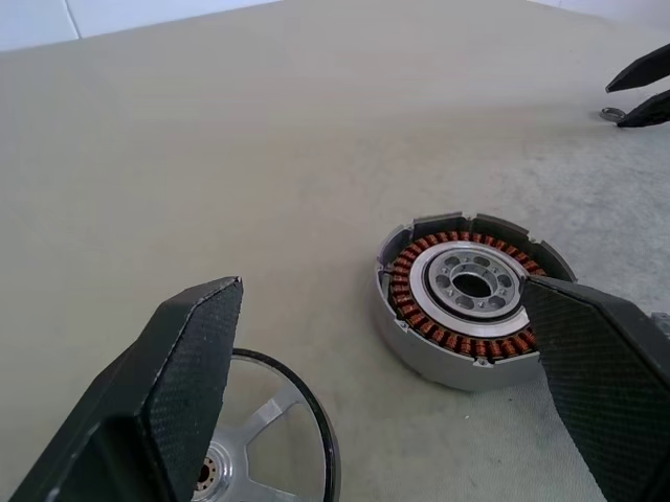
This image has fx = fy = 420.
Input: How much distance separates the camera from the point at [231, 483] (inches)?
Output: 3.5
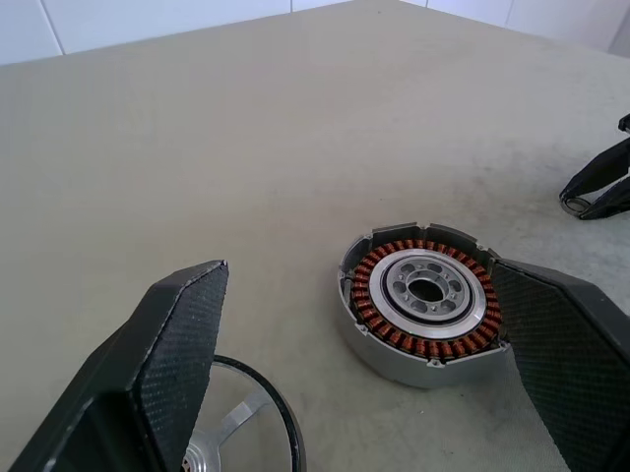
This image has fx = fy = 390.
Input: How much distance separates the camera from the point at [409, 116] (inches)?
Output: 11.9
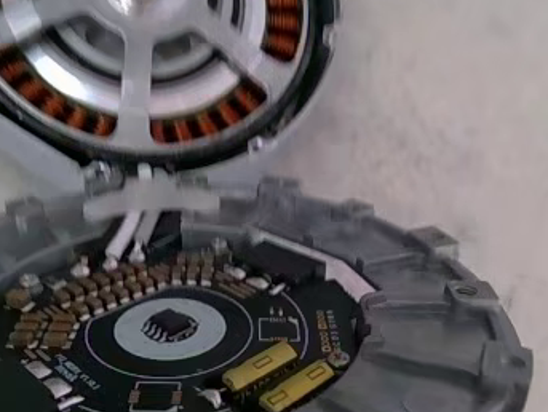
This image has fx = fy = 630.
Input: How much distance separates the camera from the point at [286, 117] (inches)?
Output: 5.7
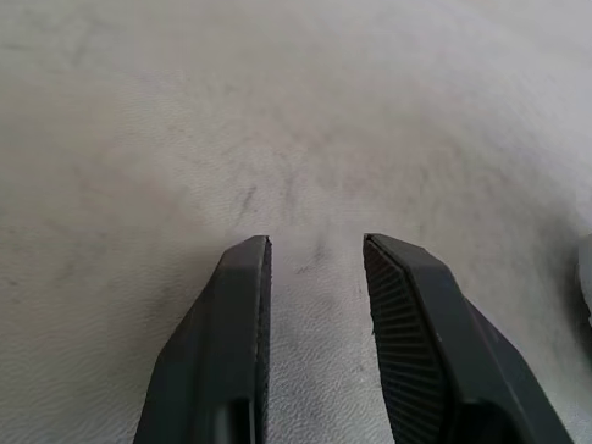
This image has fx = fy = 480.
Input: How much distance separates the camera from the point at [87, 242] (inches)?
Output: 3.6
